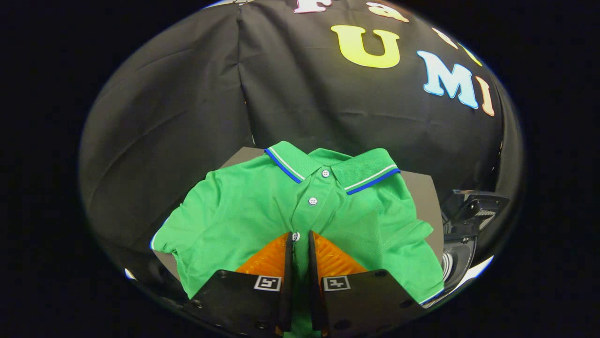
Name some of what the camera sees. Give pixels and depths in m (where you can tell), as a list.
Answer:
- washing machine (461, 234)
- grey table (424, 192)
- green polo shirt (243, 211): 0.159 m

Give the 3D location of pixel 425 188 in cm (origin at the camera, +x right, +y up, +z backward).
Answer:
(19.2, -2.8, -17.9)

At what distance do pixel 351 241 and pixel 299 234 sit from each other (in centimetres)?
4.9

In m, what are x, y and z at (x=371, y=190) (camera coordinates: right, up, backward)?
(0.078, -0.024, -0.164)

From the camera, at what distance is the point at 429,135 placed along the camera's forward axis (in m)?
0.527

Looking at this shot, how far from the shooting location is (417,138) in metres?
0.563

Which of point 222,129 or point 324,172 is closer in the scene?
point 324,172

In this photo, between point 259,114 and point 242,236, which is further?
point 259,114

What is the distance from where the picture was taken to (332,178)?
18.3 centimetres

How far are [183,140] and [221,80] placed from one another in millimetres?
337

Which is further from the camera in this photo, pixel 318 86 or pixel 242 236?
pixel 318 86

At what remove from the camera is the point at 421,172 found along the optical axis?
0.663m

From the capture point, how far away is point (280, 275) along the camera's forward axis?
0.069 m

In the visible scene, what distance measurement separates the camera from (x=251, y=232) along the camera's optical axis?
13.6cm

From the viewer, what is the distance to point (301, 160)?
19.6 centimetres

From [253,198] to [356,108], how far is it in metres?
0.629

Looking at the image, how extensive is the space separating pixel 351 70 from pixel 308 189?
2.084ft

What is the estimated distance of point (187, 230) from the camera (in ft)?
0.430
